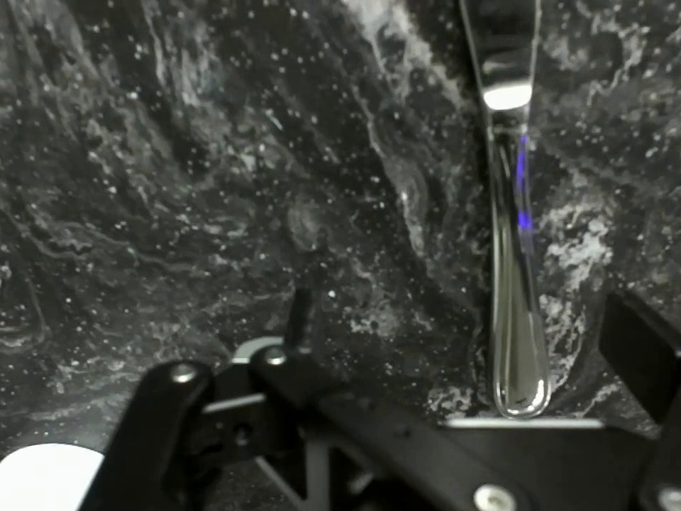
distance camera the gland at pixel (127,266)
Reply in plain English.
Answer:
The camera can't see the gland from here.
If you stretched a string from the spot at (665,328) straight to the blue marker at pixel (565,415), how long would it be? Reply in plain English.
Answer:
There isn't a blue marker in this view.
How far apart, point to point, are the spot at (84,344) and the spot at (215,370)? Reply in plain English.
Answer:
Around 46 millimetres.
Give a pixel on a shiny metal knife, and its distance along the optical axis in mm.
Answer:
(513,247), 160 millimetres
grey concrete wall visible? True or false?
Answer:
false
